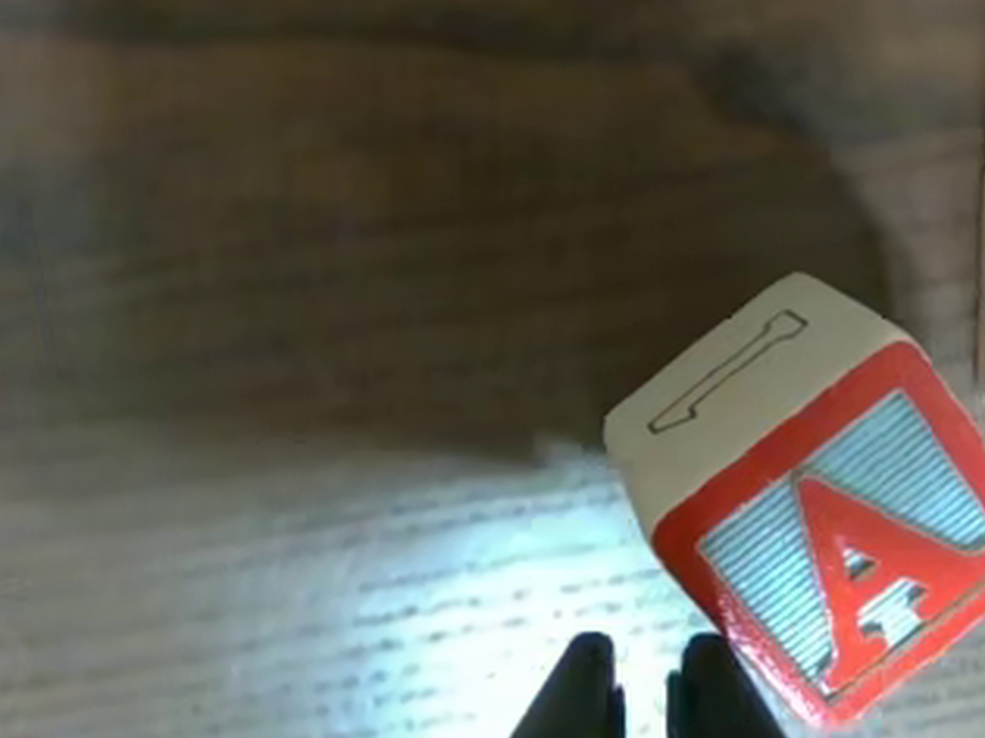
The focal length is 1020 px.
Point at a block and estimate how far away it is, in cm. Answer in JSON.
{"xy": [836, 517], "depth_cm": 9.5}
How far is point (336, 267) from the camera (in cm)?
10.7
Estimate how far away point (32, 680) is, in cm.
11.2
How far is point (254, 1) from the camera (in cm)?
10.0
